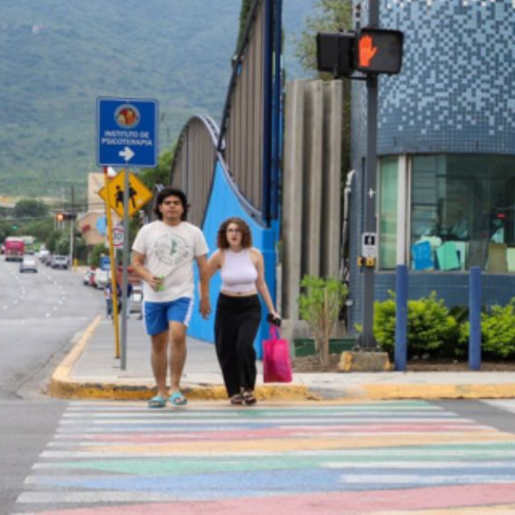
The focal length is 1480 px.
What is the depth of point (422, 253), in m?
19.22
